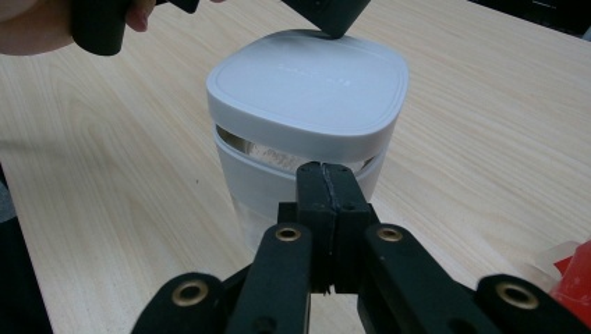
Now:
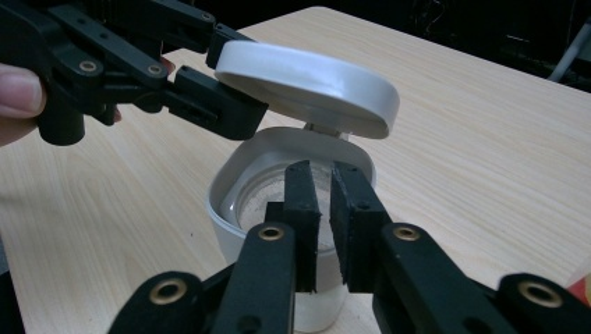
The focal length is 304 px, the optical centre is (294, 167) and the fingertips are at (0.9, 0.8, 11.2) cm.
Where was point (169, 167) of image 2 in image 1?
[173, 114]
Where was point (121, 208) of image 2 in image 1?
[125, 153]
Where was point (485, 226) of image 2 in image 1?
[502, 183]
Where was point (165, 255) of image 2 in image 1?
[170, 200]
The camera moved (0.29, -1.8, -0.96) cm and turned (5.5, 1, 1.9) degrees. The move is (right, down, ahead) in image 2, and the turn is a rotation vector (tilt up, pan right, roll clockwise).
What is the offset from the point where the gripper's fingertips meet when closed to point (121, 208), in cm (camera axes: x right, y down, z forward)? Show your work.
In image 1: (125, 153)
Lens distortion: small
Corrected for the turn = (125, 153) rotated by (-5.5, -1, -1.9) degrees = (118, 188)
Parallax in y = 188 - 208 = -20 px
Pixels from centre = 188 - 167 = 21 px
Depth = (focal length * move down - pixels from centre * move ahead) / parallax = (304 * (-1.8) - 21 * (-0.96)) / (-20) = (-547.2 - (-20.16)) / (-20) = -527.04 / (-20) = 26.4 cm
Right of the camera = (x - centre x) * depth / focal length = (121 - 294) * 26.4 / 304 = -15.0 cm
Down from the camera = (y - centre y) * depth / focal length = (208 - 167) * 26.4 / 304 = 3.6 cm
From the fingertips = (right, down, depth) - fingertips = (-15.0, 3.6, 26.4) - (0.9, 0.8, 11.2) = (-15.9, 2.8, 15.2) cm
Between the fingers? no
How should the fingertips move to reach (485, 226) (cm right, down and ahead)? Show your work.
In image 1: (502, 183)
Lens distortion: small
Corrected for the turn = (502, 183) rotated by (-5.5, -1, -1.9) degrees = (497, 205)
Parallax in y = 205 - 226 = -21 px
Pixels from centre = 205 - 167 = 38 px
Depth = (focal length * move down - pixels from centre * move ahead) / parallax = (304 * (-1.8) - 38 * (-0.96)) / (-21) = (-547.2 - (-36.48)) / (-21) = -510.72 / (-21) = 24.3 cm
Right of the camera: about 15.5 cm
Down from the camera: about 4.7 cm
From the fingertips = (right, down, depth) - fingertips = (15.5, 4.7, 24.3) - (0.9, 0.8, 11.2) = (14.6, 3.9, 13.1) cm
Between the fingers? no
